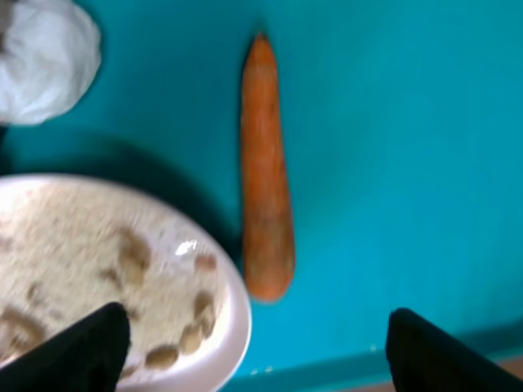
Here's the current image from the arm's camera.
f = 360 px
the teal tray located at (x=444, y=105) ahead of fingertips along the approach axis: 10.6cm
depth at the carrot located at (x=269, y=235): 17.2cm
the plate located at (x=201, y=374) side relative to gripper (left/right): left
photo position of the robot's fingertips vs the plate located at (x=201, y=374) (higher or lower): higher
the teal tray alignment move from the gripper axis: 9.2cm to the right and 3.7cm up
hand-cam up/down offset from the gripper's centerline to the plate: 13.7cm down
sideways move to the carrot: 0.6cm to the right
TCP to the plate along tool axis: 8.8cm
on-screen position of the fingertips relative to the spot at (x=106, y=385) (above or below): above
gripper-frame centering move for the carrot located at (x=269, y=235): 0.6cm to the right and 2.0cm down
